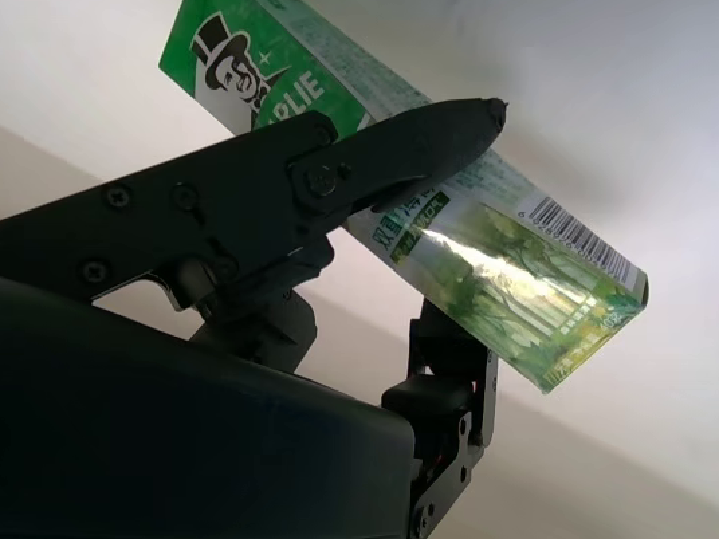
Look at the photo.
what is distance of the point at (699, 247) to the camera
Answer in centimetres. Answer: ~21.1 centimetres.
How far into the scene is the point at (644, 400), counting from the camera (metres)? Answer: ~0.387 metres.
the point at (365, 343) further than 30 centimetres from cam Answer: Yes.
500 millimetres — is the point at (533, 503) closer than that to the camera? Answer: No.
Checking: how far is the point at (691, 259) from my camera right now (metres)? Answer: ~0.218 metres.
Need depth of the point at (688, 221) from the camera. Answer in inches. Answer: ~8.0 inches.
